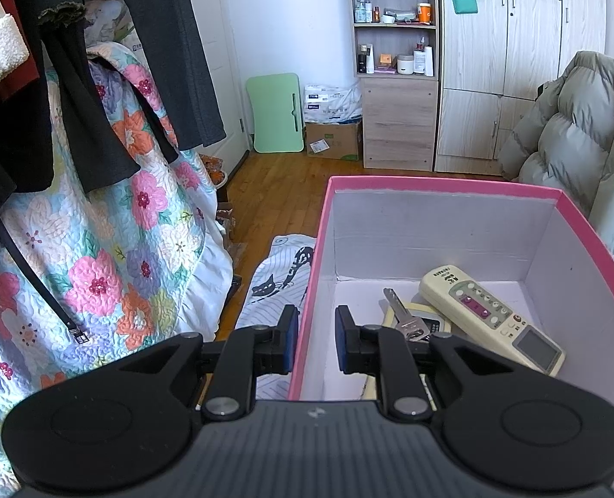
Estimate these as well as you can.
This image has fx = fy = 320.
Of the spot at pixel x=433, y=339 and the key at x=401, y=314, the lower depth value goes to the spot at pixel x=433, y=339.
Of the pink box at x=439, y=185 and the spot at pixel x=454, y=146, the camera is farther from the spot at pixel x=454, y=146.
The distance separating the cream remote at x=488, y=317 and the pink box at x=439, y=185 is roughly 4.3 inches.
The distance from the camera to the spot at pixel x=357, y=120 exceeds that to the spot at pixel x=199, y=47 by 50.7 inches.
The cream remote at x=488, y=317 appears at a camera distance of 8.5 inches.
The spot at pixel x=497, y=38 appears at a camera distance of 48.8 inches.
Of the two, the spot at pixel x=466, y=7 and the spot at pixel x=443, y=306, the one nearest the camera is the spot at pixel x=443, y=306.
